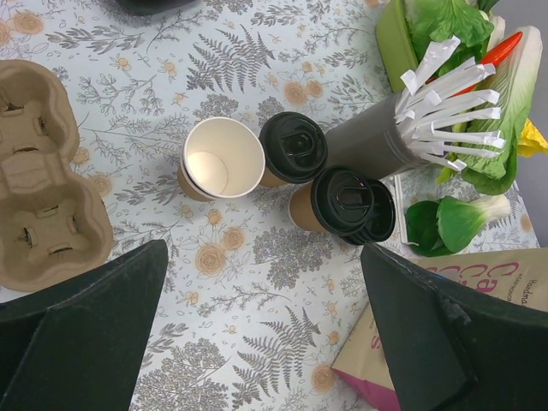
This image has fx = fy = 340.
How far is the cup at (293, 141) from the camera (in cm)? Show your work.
Real size ~ 8.4 cm
Edge pixels: (293, 112), (293, 183)
Size in pixels = 183 - 112 = 71 px
Distance from the camera = focal length * real size / size in pixels = 340 * 8.4 / 71 = 40.2 cm
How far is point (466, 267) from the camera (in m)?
0.424
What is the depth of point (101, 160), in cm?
39.5
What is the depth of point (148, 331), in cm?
13.0
